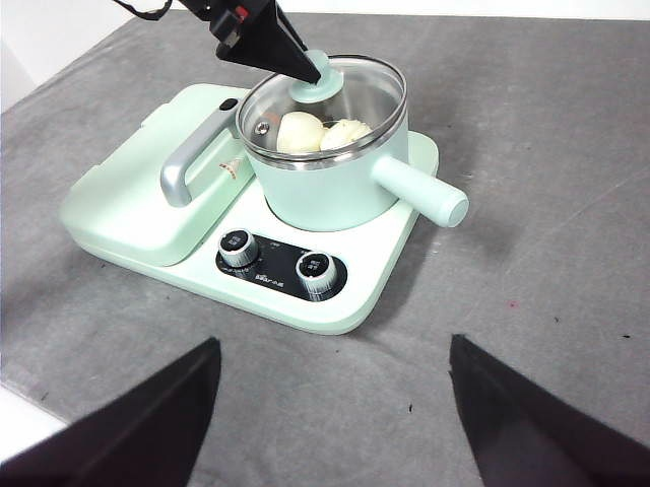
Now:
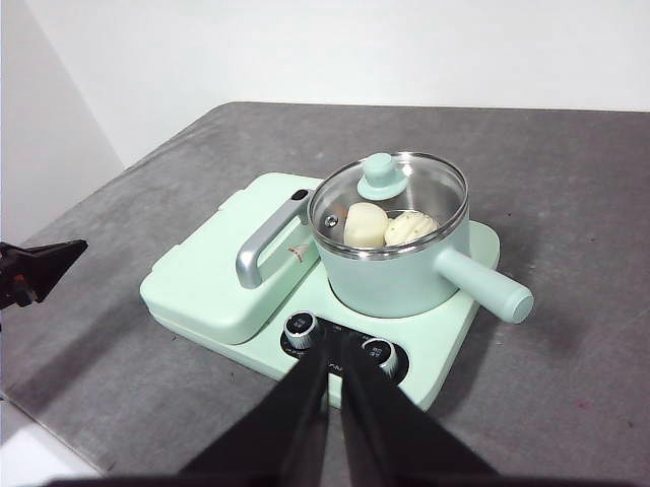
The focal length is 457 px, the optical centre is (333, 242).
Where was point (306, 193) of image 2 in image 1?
[235, 102]
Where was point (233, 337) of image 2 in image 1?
[164, 258]
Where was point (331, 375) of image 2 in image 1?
[271, 292]
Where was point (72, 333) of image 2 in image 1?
out of view
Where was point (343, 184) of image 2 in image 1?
[276, 91]
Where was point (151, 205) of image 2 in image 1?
[68, 126]
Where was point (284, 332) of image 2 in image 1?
[219, 250]
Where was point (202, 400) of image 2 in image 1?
[138, 325]
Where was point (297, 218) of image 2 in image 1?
[227, 131]
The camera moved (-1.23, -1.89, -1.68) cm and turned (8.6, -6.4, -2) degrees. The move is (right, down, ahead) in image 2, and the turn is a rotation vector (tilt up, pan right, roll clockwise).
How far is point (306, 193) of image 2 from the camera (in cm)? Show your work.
Match in image 1: (235, 102)
Lens distortion: small
With the camera's turn undone = (235, 102) rotated by (-8.6, 6.4, 2) degrees = (293, 174)
Shift in y = 174 - 193 = -19 px
Pixels from centre = 174 - 242 = -68 px
Depth = (focal length * move down - pixels from centre * move ahead) / shift = (457 * (-1.89) - (-68) * (-1.68)) / (-19) = (-863.73 - 114.24) / (-19) = -977.97 / (-19) = 51.5 cm
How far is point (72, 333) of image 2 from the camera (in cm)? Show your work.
Match in image 1: out of view, so can't triangulate
Depth by eye ~ 62.6 cm
